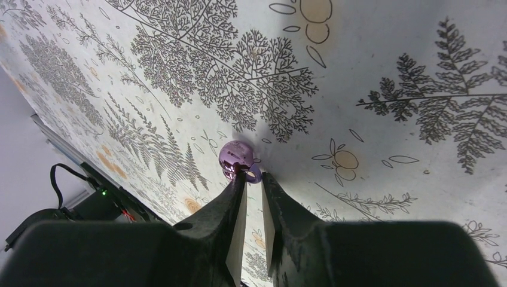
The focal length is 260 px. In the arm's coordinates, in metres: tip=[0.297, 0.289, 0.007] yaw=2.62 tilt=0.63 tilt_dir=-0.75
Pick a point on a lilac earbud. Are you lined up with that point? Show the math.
Lilac earbud: at (237, 152)
Where the gripper would land if lowered vertically: (254, 178)
Offset right in the image ≈ -0.010 m
Offset up in the image ≈ 0.019 m
Image right, in the arm's axes = (cos(yaw), sin(yaw)) = (cos(2.62), sin(2.62)) = (-0.867, 0.498)
Image up, in the arm's axes = (-sin(yaw), cos(yaw)) = (-0.498, -0.867)
Move = offset right × image right + offset up × image up = -0.010 × (-0.867, 0.498) + 0.019 × (-0.498, -0.867) = (-0.001, -0.021) m
Goal = tip + move = (0.297, 0.289) + (-0.001, -0.021) = (0.296, 0.268) m
Length of the move = √((-0.001)² + (-0.021)²) = 0.021 m
Lined up (within 0.02 m)? 0.021 ≥ 0.02, so no
